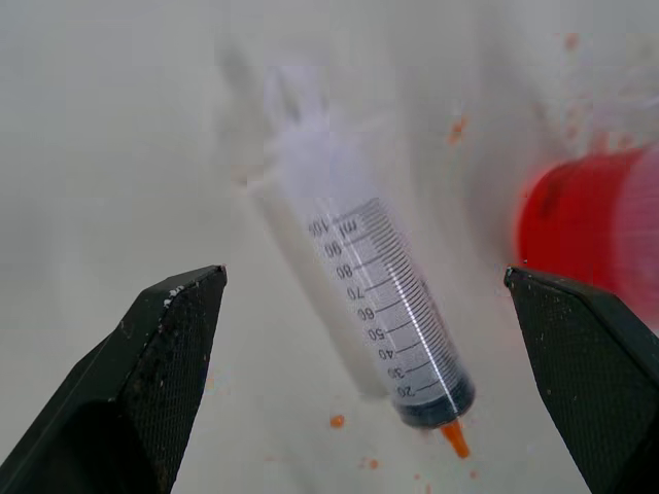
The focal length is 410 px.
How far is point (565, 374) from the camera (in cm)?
7.7
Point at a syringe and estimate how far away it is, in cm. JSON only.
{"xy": [342, 210], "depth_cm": 15.1}
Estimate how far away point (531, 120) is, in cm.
20.3
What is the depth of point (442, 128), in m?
0.185
